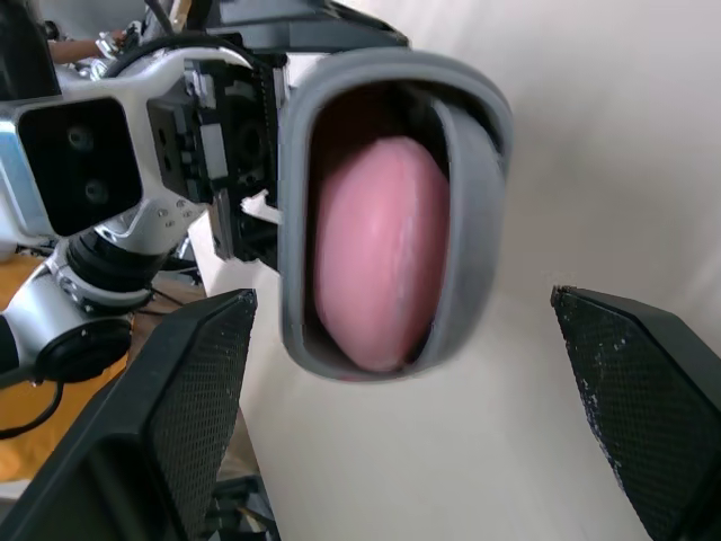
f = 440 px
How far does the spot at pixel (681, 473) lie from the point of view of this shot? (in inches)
2.5 in
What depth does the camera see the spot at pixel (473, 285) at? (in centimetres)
8.2 cm
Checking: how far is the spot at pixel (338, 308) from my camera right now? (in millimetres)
83 mm
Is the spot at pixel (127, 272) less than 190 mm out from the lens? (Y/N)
N
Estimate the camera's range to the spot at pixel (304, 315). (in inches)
3.6 in
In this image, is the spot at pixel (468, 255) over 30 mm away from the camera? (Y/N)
Y
